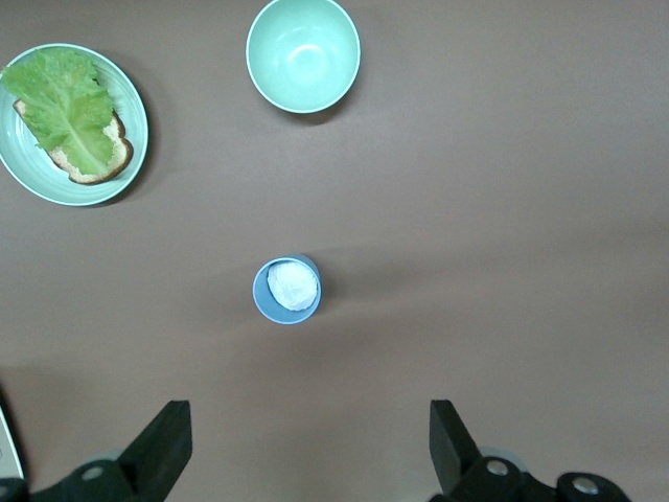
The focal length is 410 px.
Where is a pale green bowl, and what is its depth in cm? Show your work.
Pixel: (303, 42)
Edge pixels: (247, 56), (360, 56)
Apparent size = 360 - 247 = 113 px
Actual size ≈ 13.4 cm
Distance = focal length · actual size / apparent size = 410 · 13.4 / 113 = 48.6 cm
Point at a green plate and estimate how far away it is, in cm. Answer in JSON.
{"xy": [26, 161], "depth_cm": 52.7}
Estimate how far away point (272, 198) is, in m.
0.55
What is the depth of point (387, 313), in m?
0.57
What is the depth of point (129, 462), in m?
0.11
